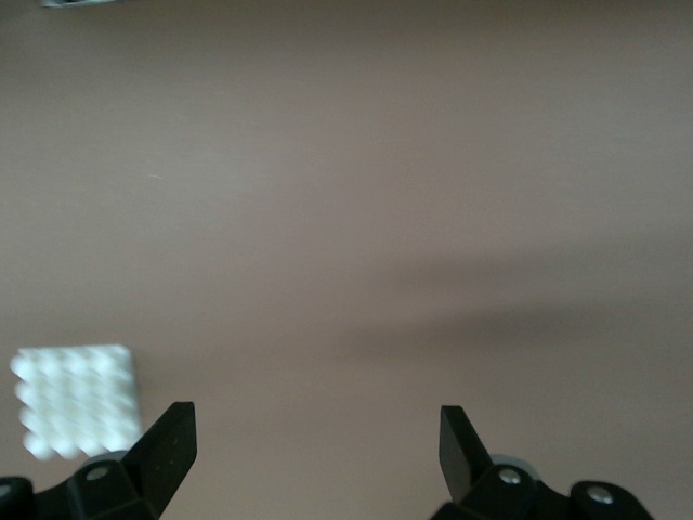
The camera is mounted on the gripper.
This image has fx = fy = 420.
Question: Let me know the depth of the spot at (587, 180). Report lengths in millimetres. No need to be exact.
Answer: About 448 millimeters

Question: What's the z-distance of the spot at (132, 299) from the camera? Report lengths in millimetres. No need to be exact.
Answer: About 495 millimeters

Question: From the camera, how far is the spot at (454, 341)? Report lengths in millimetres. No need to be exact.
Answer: About 476 millimeters

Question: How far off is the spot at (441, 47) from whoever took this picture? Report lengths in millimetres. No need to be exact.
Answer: About 442 millimeters

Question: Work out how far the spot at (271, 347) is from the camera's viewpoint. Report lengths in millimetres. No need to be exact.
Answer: About 488 millimeters

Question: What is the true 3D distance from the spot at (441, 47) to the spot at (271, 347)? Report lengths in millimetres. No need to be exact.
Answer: About 381 millimeters

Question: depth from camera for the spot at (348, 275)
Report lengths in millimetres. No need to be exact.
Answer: About 475 millimeters

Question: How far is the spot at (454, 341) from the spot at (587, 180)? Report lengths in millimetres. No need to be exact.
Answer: About 227 millimeters

